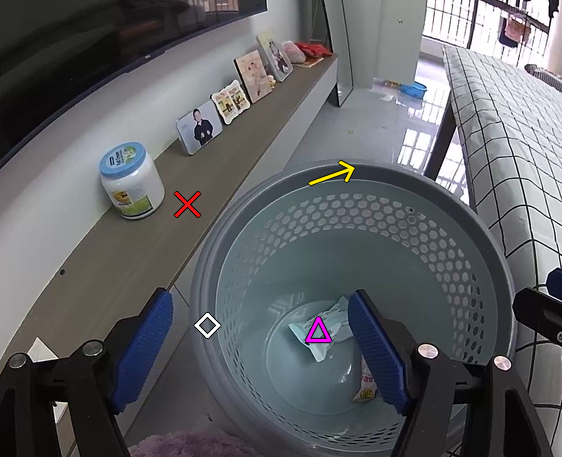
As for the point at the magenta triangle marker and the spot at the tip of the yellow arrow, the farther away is the point at the magenta triangle marker.
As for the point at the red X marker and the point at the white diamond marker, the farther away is the point at the red X marker.
